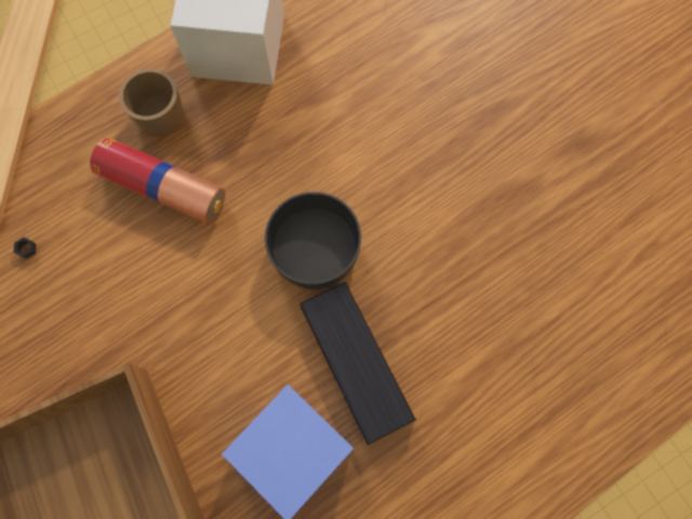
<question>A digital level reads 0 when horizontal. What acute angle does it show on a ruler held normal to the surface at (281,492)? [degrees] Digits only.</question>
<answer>90</answer>
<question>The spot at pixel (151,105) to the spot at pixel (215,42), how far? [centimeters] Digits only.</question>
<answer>5.7</answer>
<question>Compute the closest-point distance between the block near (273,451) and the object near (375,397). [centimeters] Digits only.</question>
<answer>0.7</answer>
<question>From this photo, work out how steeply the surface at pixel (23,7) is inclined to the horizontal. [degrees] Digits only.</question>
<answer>0</answer>
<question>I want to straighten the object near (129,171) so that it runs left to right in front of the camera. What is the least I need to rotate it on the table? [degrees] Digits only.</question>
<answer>25</answer>
